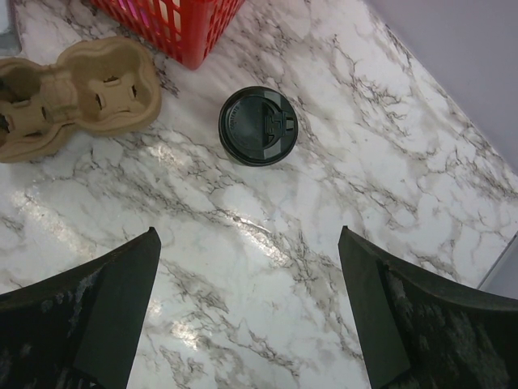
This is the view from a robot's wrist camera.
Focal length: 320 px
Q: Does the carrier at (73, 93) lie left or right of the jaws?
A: left
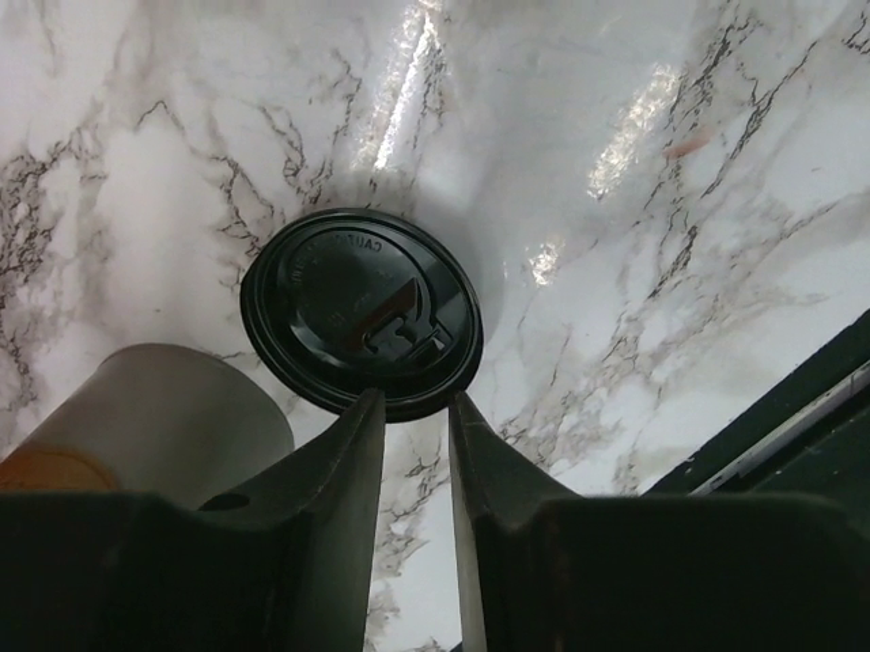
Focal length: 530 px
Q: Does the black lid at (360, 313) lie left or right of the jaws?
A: left
